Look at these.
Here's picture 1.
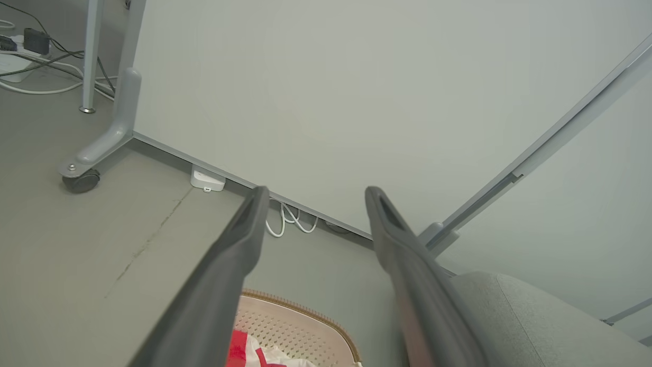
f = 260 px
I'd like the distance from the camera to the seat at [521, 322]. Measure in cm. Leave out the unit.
47.4
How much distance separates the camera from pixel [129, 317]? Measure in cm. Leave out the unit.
45.1
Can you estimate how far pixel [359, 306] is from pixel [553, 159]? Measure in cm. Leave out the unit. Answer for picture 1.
67.8
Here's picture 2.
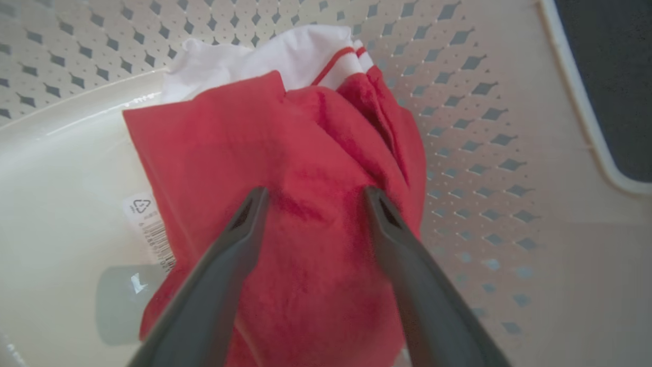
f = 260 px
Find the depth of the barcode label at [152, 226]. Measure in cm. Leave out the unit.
15.8
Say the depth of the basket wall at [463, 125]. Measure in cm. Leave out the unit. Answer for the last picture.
11.7
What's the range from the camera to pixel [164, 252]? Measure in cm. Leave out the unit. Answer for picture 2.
16.0
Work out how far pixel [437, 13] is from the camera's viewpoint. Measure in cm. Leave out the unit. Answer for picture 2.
10.2
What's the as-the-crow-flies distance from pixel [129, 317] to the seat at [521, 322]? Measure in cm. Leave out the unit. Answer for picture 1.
71.5
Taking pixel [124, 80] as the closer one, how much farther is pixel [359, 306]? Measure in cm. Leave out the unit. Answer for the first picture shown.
17.1
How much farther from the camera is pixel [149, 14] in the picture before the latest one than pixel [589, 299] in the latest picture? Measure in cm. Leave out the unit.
41.4
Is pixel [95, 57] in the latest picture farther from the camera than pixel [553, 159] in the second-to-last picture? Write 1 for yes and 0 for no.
0
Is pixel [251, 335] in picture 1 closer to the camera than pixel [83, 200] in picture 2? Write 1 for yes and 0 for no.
0
